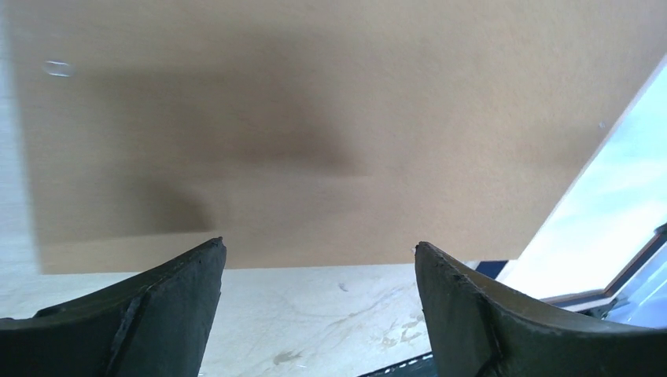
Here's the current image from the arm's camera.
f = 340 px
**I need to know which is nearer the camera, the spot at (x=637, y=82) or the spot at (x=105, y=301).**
Going with the spot at (x=105, y=301).

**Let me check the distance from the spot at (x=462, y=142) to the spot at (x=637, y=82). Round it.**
Looks like 13 centimeters.

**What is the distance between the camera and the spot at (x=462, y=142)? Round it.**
Estimated at 19 centimeters.

